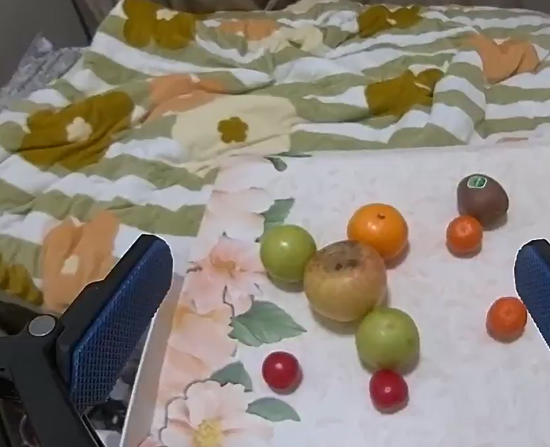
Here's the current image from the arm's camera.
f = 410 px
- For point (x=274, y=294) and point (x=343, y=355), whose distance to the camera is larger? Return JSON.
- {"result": "point (x=274, y=294)"}
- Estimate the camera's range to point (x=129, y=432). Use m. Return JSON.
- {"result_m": 0.305}
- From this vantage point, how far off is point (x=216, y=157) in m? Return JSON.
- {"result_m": 0.846}
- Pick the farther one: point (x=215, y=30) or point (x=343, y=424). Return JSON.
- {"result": "point (x=215, y=30)"}
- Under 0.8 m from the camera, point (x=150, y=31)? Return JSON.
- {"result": false}
